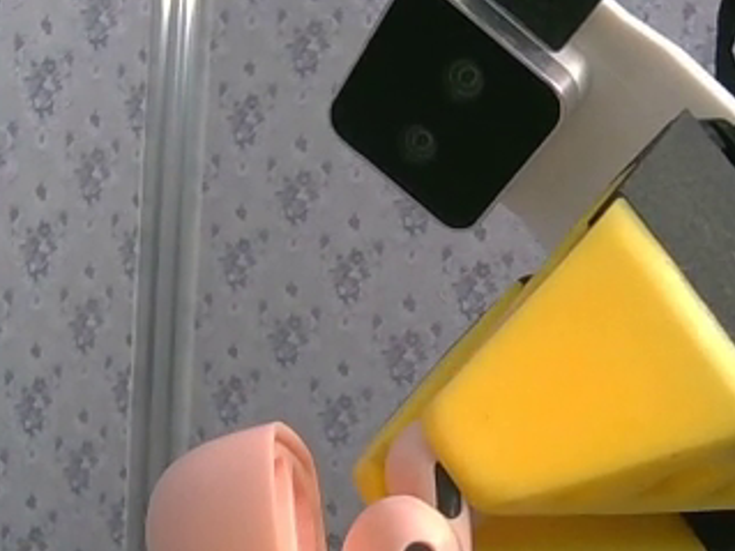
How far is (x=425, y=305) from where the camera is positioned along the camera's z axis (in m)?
0.78

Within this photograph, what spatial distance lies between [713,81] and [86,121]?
695 millimetres

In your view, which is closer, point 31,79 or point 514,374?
point 514,374

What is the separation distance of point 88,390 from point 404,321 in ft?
0.96

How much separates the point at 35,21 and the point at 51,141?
0.09 metres

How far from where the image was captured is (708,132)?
0.15 meters

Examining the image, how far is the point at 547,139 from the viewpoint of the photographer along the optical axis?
18.5 cm

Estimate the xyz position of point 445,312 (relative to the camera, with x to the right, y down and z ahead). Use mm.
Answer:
(67, 32, 766)

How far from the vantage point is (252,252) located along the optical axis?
85.0 centimetres

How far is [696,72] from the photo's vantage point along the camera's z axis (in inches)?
7.02

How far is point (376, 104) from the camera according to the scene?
0.20m

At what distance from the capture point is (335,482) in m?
0.81

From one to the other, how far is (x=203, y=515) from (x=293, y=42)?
0.78m

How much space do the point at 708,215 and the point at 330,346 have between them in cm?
70.0

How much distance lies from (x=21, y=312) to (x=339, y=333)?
26.6 centimetres

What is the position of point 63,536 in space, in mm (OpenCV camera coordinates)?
(-272, 233, 798)

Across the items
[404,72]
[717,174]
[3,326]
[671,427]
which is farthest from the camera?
[3,326]

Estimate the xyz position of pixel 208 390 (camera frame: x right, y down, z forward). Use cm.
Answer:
(-15.3, 11.2, 87.4)

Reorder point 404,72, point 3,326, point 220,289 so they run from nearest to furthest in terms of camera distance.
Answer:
1. point 404,72
2. point 3,326
3. point 220,289

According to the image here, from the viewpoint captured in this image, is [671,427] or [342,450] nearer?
[671,427]

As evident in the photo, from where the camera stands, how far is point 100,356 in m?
0.83

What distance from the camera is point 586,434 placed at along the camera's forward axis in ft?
0.34

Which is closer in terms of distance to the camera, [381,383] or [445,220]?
[445,220]
